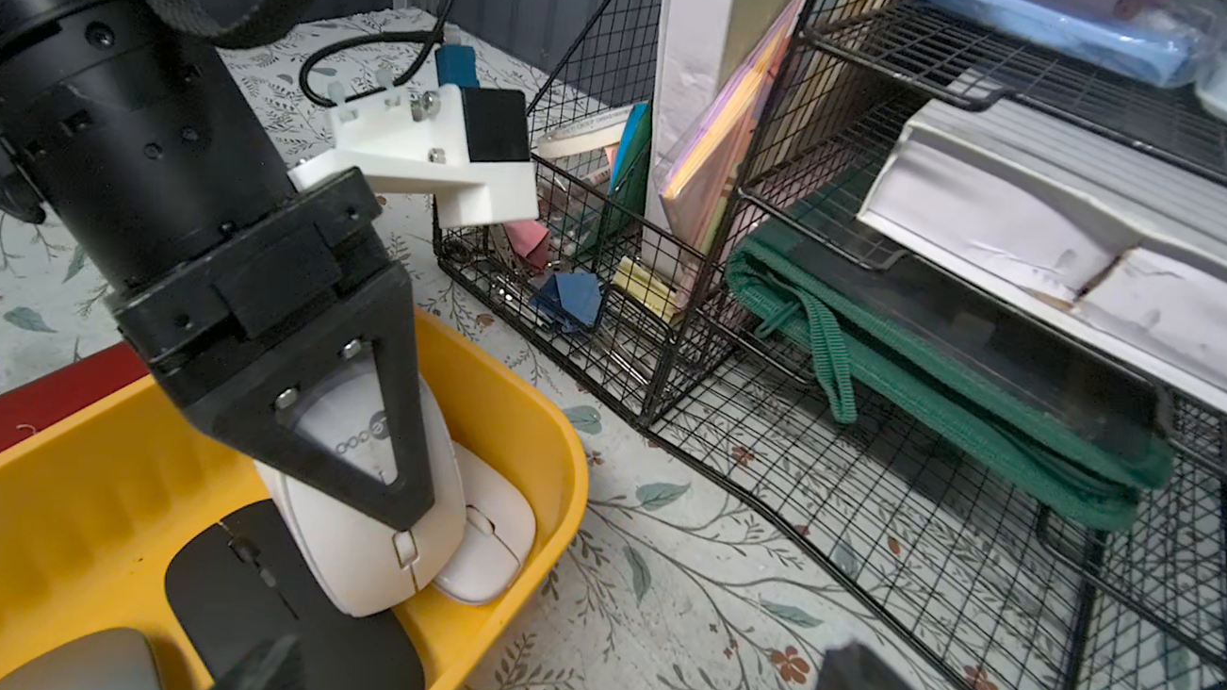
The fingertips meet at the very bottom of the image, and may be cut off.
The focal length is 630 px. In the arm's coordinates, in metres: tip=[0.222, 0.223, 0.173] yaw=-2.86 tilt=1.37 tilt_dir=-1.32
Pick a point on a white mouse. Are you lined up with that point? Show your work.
White mouse: pixel (493, 556)
Going straight down, the gripper lands: below the image
Gap right in the image ~ -0.010 m
Gap up in the image ~ 0.106 m
Image right, in the arm's axes = (cos(yaw), sin(yaw)) = (cos(-2.86), sin(-2.86)) = (-0.961, -0.278)
Image up, in the arm's axes = (-sin(yaw), cos(yaw)) = (0.278, -0.961)
Move = gap right * image right + gap up * image up = -0.010 * (-0.961, -0.278) + 0.106 * (0.278, -0.961) = (0.039, -0.099) m
Target = tip + move = (0.222, 0.223) + (0.039, -0.099) = (0.261, 0.124) m
Distance to move = sqrt(0.039**2 + (-0.099)**2) = 0.106 m
Lined up (within 0.02 m)? 0.106 >= 0.02, so no
